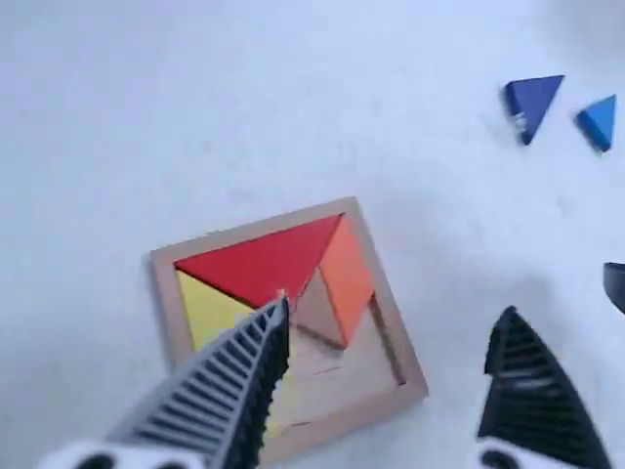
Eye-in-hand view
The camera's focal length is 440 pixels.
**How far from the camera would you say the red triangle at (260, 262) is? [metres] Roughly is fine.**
0.23 m

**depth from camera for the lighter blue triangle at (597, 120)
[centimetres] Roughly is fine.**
28 cm

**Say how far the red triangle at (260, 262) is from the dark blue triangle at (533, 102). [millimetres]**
198 mm

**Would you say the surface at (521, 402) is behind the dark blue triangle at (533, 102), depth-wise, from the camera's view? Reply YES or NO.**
NO

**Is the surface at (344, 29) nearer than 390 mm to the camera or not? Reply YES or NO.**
YES

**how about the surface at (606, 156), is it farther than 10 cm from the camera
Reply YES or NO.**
YES

